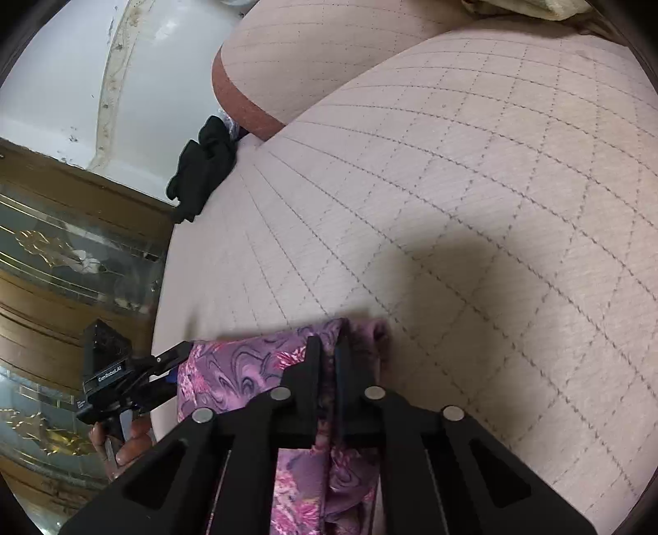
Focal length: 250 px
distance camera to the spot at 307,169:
24 cm
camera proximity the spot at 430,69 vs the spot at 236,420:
the spot at 236,420
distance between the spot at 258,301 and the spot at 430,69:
27 cm
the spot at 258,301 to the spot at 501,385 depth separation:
14 cm
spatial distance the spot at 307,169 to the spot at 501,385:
24 cm
